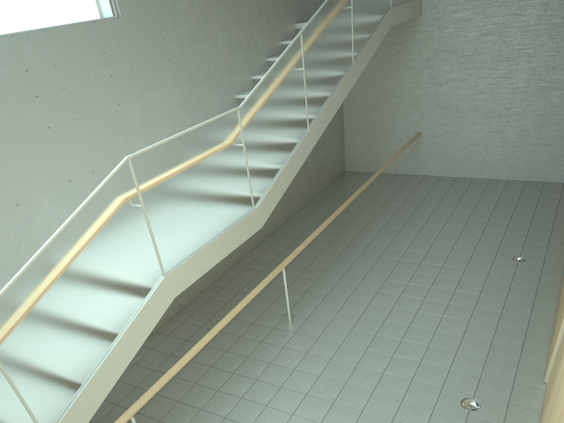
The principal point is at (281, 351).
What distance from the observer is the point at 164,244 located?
13.3 feet

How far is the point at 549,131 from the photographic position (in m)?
8.45

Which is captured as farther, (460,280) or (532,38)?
(532,38)

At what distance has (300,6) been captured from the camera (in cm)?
773

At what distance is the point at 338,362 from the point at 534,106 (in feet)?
21.5

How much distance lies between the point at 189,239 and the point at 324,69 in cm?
317

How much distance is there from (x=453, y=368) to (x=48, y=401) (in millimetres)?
4006

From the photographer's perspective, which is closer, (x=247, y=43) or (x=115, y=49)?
(x=115, y=49)

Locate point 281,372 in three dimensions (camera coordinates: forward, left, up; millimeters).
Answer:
(5444, 3, -245)

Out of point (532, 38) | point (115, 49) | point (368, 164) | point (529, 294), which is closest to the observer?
point (115, 49)

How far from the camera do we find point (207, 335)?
471 cm

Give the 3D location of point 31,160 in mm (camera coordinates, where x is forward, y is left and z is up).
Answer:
(4422, 2371, 1805)

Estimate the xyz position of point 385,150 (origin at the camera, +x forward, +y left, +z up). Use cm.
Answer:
(1005, -222, 433)

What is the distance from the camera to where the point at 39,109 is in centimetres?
439

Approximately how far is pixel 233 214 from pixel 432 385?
9.04 ft

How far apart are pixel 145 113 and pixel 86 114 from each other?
844mm

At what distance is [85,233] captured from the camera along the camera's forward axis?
3.33m

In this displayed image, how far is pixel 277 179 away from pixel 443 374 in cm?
288

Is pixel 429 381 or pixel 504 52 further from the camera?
pixel 504 52

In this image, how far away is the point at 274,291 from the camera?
6914mm

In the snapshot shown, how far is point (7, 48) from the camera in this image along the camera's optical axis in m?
4.03

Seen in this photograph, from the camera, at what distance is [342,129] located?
10153mm

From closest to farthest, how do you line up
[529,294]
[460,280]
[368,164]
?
[529,294], [460,280], [368,164]
